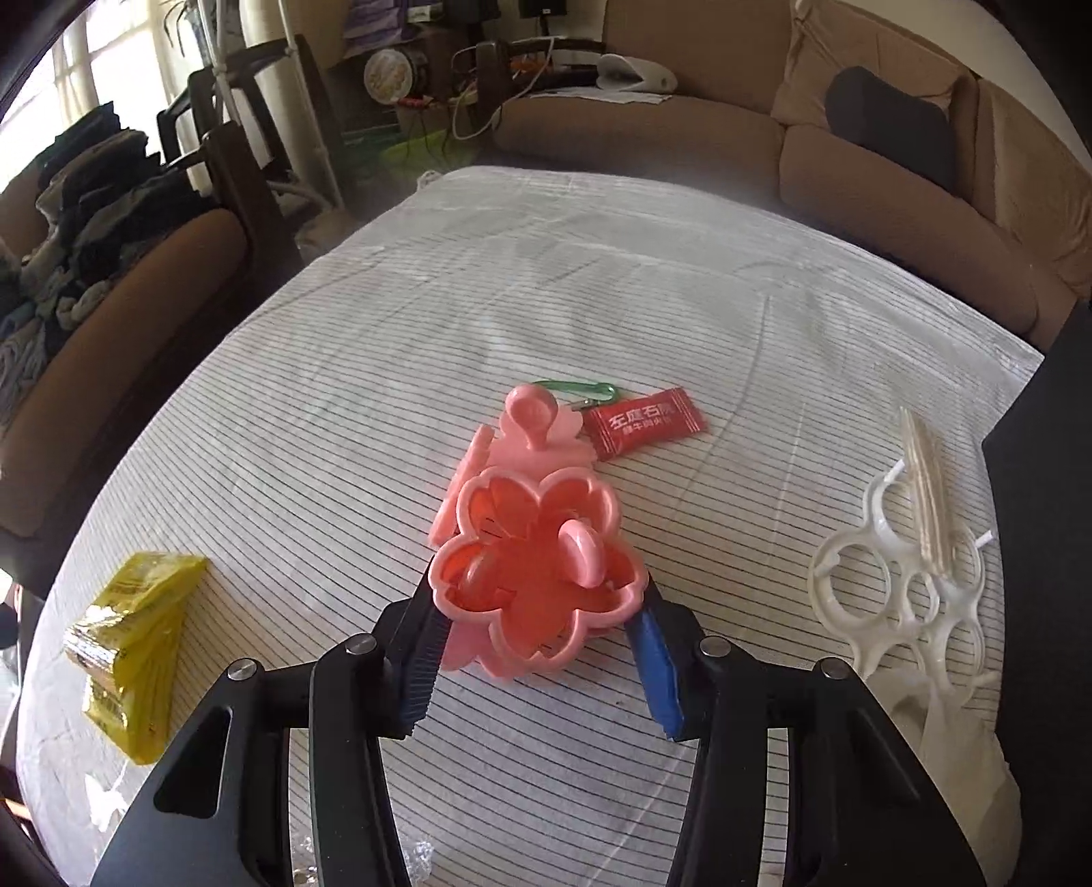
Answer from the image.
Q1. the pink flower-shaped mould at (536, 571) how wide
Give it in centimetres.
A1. Measured across, the pink flower-shaped mould at (536, 571) comes to 4.8 centimetres.

